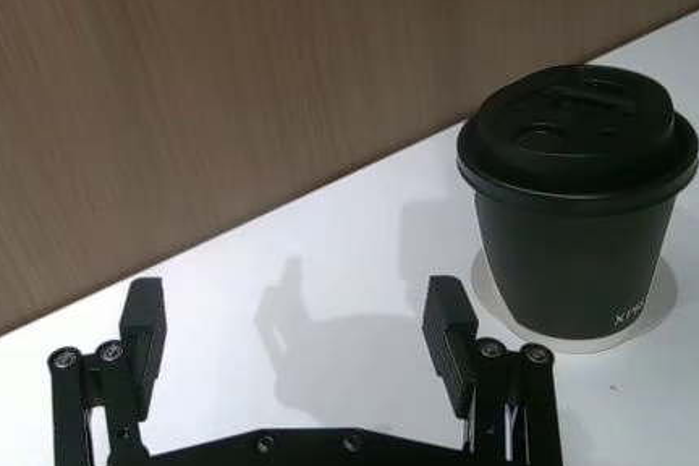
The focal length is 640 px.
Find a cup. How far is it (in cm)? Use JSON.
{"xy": [583, 212], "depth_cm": 22.9}
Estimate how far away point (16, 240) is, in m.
0.363
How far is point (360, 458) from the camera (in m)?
0.113
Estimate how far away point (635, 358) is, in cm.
27.3
